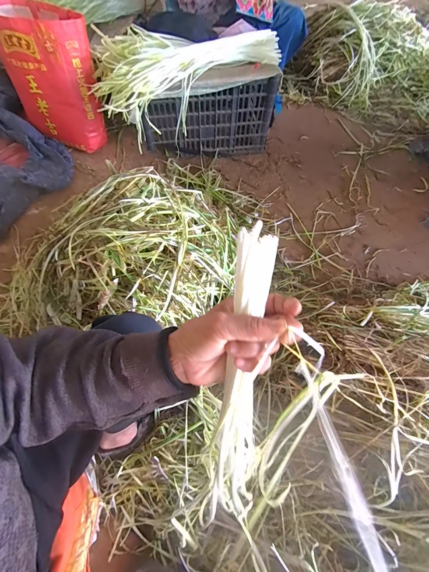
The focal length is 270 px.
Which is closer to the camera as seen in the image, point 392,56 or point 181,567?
point 181,567

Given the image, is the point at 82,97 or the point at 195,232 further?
the point at 82,97

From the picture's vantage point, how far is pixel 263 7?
1094 millimetres

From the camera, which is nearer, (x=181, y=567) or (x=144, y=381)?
(x=144, y=381)

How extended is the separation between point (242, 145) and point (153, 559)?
132.5 cm

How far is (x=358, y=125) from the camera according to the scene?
4.341ft

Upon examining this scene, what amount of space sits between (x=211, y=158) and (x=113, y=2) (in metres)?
0.87

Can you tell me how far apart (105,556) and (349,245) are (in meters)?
1.10

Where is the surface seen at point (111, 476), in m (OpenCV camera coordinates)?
(-0.241, 0.446, 0.640)

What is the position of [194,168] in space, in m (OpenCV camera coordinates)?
(-0.080, -0.472, 1.098)

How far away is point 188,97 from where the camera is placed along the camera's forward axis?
92.5 cm

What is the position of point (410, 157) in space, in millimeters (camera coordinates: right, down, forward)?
(886, -582, 1235)

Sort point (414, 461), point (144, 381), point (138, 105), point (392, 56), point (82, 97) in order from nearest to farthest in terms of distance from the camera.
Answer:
point (144, 381)
point (414, 461)
point (138, 105)
point (82, 97)
point (392, 56)

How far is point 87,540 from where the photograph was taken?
0.50m

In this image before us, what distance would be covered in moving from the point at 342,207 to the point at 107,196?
0.86 meters

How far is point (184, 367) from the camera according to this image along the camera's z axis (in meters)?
0.25

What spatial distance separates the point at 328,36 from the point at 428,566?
6.521 feet

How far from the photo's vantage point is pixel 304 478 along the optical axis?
58.7cm

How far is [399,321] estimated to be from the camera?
65.6 centimetres

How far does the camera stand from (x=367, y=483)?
560 millimetres

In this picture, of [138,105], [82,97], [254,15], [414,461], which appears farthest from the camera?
[254,15]

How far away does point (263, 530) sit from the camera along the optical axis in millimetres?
561

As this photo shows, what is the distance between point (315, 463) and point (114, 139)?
141.5cm
